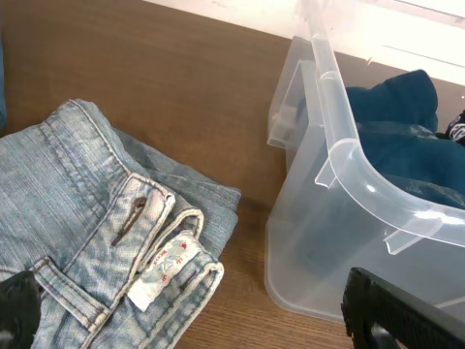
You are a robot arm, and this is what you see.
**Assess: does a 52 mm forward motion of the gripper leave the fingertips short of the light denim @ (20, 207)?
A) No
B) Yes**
B

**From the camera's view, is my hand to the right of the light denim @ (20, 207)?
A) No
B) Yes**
B

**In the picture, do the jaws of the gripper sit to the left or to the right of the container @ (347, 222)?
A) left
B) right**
A

